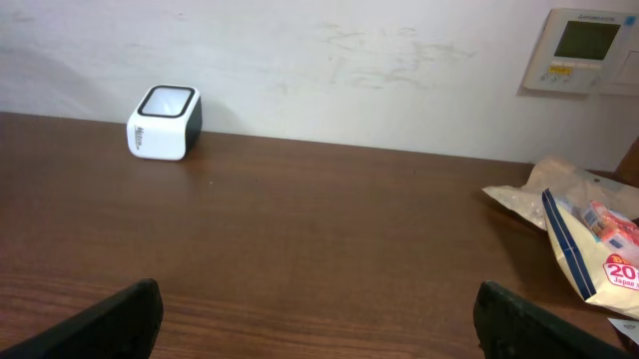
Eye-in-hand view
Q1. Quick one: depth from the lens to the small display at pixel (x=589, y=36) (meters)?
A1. 0.496 meters

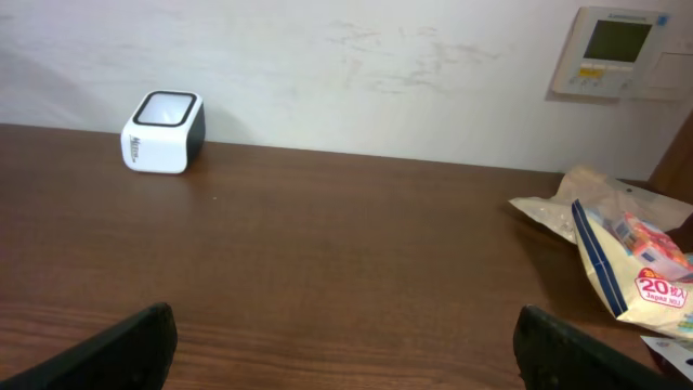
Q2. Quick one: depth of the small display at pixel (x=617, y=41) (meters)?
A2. 0.508 meters

